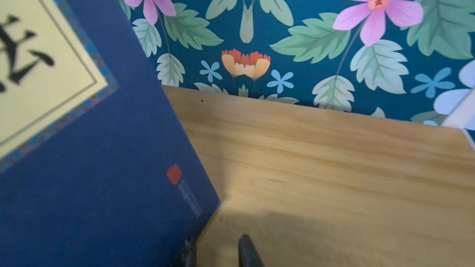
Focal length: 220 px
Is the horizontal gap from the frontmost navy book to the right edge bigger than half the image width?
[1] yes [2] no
1
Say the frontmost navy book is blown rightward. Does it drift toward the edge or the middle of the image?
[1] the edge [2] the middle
2
